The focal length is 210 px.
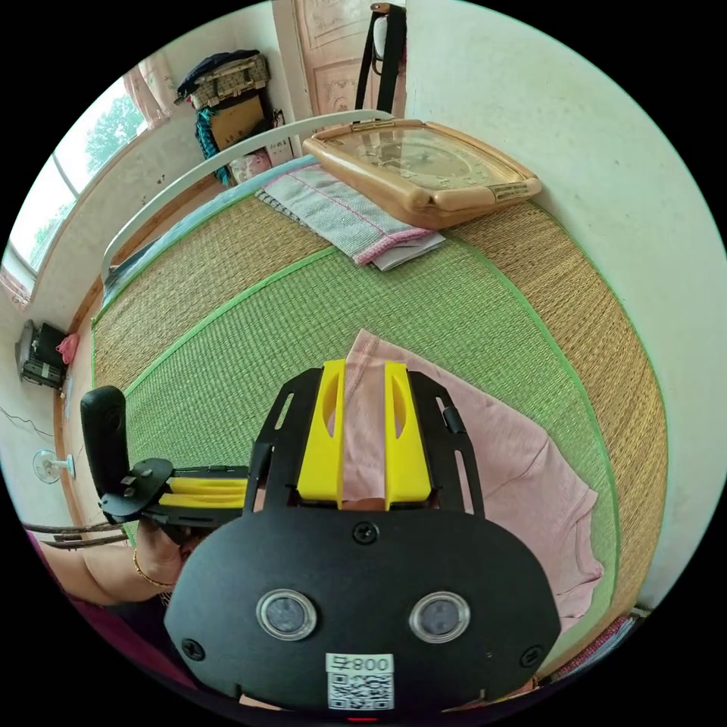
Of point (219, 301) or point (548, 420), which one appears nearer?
point (548, 420)

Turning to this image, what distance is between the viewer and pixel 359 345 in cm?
23.8

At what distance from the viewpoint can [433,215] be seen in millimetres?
232

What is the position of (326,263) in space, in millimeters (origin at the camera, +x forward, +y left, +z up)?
(275, 57, 151)

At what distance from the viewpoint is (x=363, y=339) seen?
0.240 m

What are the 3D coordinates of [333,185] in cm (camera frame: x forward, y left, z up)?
(30.5, 6.1, 34.3)

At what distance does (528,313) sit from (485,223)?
0.185 metres

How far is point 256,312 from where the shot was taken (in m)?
0.260

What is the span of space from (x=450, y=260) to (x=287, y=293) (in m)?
0.233

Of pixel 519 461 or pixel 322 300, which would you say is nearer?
pixel 519 461

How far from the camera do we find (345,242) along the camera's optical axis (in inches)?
10.10

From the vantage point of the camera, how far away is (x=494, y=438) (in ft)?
0.659

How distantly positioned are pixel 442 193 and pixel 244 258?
0.310 metres

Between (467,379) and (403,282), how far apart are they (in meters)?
0.146

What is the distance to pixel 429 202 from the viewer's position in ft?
0.705

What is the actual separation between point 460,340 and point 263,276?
0.285m

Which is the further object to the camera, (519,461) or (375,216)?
(375,216)

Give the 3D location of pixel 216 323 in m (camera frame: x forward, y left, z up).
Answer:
(0.259, 0.216, 0.067)

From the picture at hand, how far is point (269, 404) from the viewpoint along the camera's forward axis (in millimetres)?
229

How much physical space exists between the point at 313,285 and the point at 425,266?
15.4cm

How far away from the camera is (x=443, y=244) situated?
0.275 m
